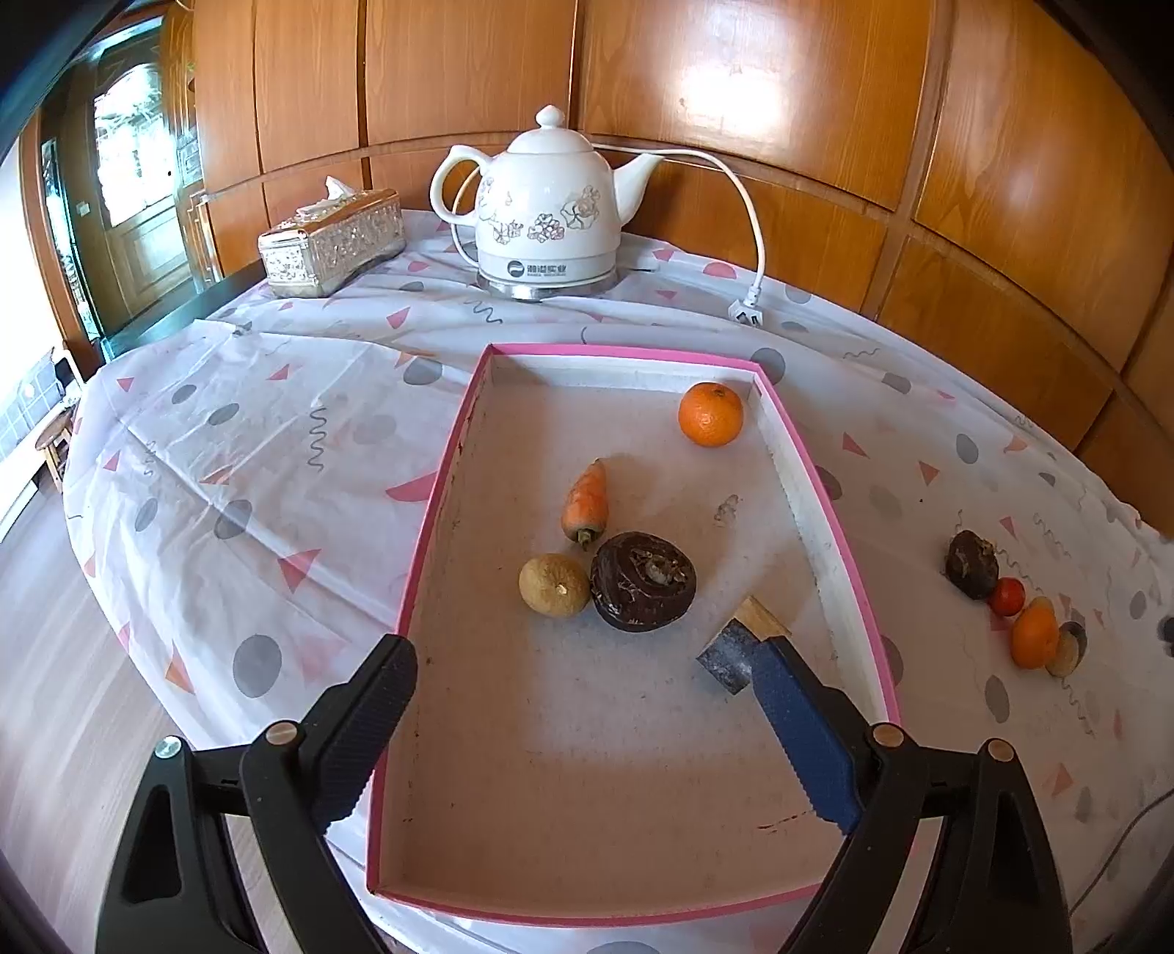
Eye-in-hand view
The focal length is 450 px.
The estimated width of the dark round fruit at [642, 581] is 4.4 cm.
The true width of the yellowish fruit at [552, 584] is 2.8 cm.
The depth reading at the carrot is 20.6 cm.
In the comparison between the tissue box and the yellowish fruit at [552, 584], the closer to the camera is the yellowish fruit.
